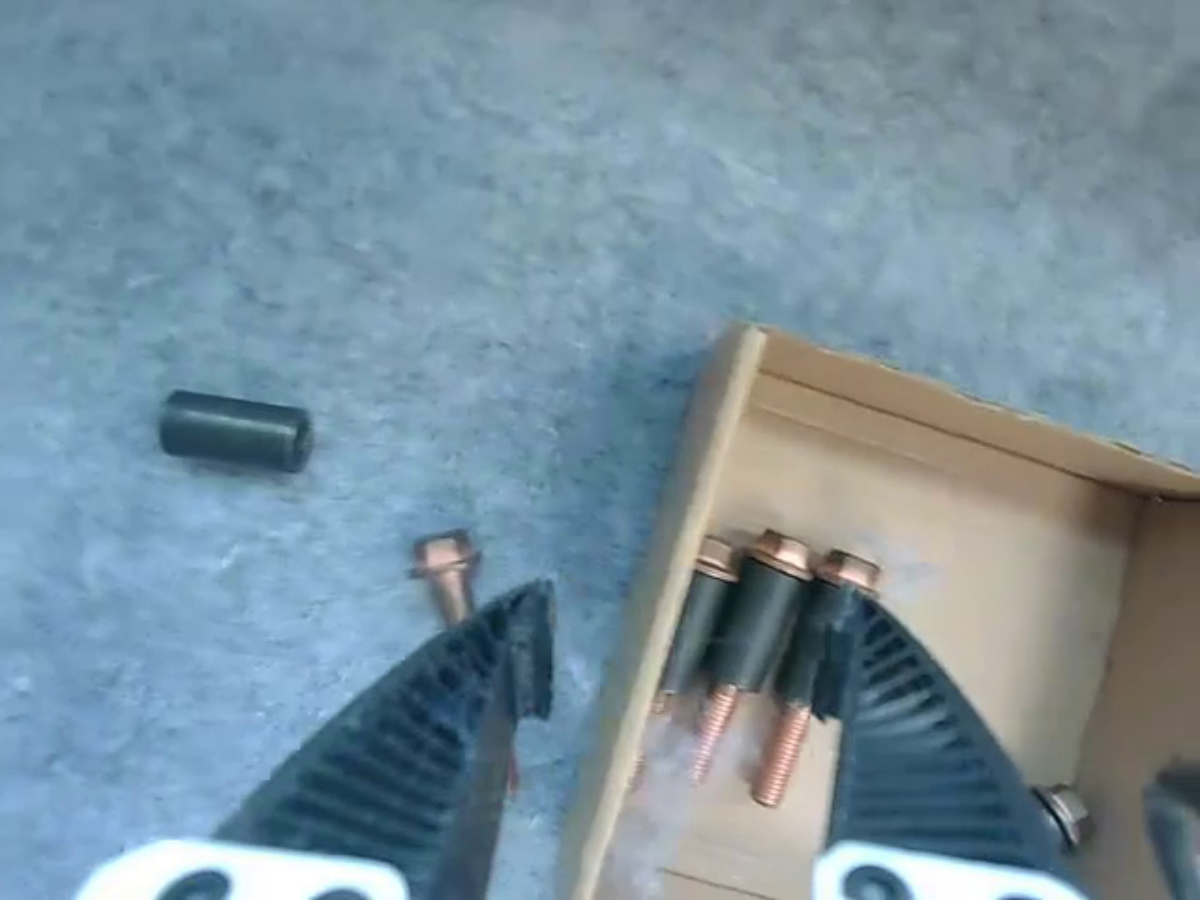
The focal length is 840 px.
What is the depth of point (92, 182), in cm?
23.5
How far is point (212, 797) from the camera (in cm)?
23.5
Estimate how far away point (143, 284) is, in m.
0.24
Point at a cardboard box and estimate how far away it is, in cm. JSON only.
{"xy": [1052, 539], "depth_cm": 25.9}
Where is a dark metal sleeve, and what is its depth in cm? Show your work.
Pixel: (201, 426)
Opposite edges: (231, 461), (240, 400)
Size in the image = sqrt((240 - 231)^2 + (461 - 400)^2) = 62 px
Physical size ≈ 1.7 cm
Distance = focal length * physical size / size in the image = 840 * 1.7 / 62 = 23.0 cm
